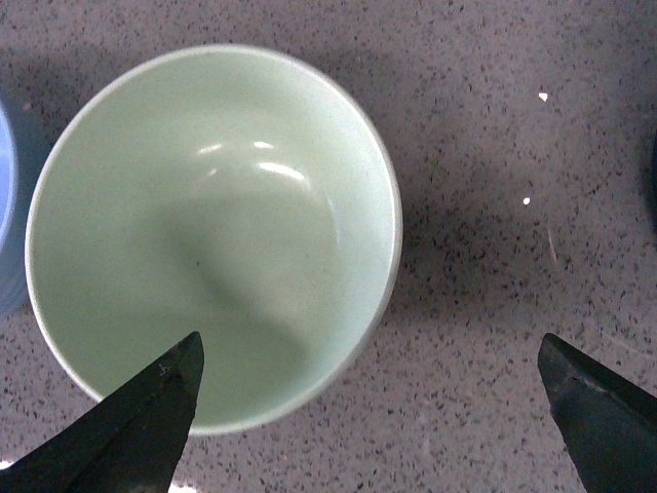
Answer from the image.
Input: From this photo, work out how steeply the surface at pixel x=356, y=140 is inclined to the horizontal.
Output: around 77 deg
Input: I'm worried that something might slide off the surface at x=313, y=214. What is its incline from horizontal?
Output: around 3 deg
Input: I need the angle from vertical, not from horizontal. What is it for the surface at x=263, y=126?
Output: around 24 deg
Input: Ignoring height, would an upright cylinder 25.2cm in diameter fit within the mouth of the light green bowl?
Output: nope
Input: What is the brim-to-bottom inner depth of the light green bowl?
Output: around 5.7cm
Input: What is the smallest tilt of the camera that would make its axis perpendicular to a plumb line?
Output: around 79 deg
